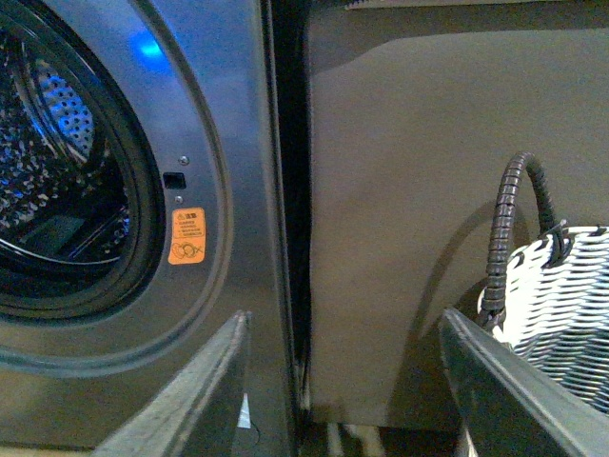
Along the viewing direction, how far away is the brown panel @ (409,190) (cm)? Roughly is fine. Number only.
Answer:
32
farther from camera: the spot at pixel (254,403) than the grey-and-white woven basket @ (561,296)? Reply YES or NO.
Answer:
YES.
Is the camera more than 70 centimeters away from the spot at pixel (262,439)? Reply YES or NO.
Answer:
NO.
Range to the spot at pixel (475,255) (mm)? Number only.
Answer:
346
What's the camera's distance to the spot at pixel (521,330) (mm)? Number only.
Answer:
344
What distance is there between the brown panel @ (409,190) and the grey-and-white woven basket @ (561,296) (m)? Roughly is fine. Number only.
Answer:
0.17
